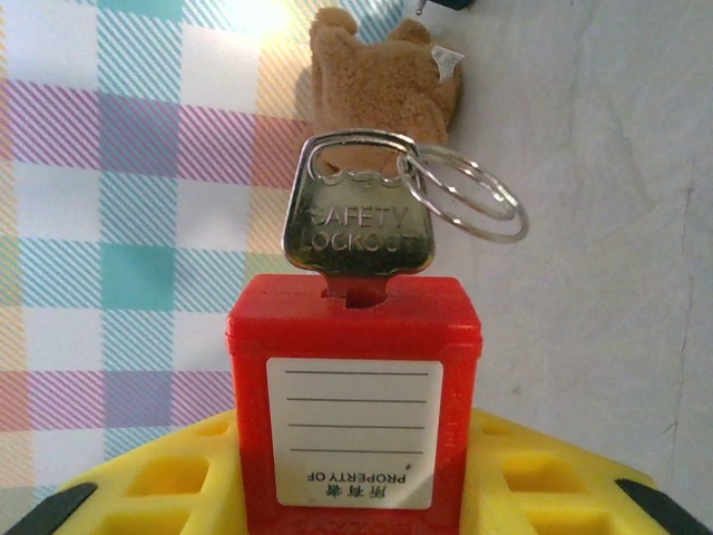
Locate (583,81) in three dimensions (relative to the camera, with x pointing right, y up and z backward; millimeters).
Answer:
(128, 103, -238)

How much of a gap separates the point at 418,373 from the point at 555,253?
216mm

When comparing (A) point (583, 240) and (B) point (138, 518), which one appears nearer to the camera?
(B) point (138, 518)

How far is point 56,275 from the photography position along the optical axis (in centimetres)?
53.4

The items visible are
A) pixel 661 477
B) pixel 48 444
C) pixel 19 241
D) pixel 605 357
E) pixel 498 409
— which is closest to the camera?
pixel 661 477

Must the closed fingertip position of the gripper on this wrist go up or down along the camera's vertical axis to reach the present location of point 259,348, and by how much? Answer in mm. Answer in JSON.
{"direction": "up", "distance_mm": 23}

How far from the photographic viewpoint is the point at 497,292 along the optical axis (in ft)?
0.998

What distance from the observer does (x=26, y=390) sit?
1.839 ft

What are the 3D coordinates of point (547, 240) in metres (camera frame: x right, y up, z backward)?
(0.117, 0.017, -0.258)

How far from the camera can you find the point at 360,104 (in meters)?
0.345

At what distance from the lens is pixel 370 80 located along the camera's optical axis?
13.27 inches

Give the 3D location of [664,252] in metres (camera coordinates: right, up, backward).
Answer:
(0.135, 0.007, -0.187)

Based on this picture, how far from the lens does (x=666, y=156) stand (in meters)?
0.188

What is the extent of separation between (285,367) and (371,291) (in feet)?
0.060

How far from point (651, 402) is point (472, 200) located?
0.593 feet

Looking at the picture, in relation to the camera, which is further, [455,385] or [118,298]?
[118,298]

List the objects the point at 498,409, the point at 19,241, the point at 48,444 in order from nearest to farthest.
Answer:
the point at 498,409, the point at 19,241, the point at 48,444

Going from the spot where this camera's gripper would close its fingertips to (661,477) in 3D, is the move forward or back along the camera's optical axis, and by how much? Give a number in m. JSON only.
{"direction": "forward", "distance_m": 0.090}

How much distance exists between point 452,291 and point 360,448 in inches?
1.20

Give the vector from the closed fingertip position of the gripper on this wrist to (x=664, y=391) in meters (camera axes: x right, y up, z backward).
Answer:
(0.132, -0.017, -0.090)

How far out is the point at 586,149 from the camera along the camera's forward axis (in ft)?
0.764

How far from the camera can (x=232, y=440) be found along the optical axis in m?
0.076

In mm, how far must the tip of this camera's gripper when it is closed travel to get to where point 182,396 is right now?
589

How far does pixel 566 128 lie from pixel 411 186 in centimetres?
21.7

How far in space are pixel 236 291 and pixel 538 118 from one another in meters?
0.436

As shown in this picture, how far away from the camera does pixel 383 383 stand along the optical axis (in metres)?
0.066

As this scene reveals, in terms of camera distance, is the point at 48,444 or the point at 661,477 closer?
the point at 661,477
